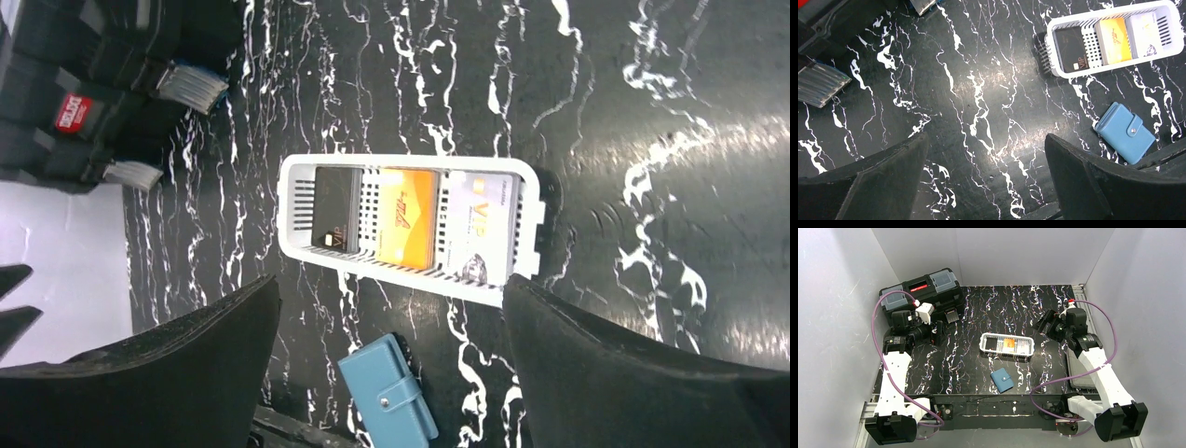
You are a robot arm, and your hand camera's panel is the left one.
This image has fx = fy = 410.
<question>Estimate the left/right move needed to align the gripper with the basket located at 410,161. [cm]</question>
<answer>1.6 centimeters to the right.</answer>
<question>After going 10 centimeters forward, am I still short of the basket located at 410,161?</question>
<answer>Yes.</answer>
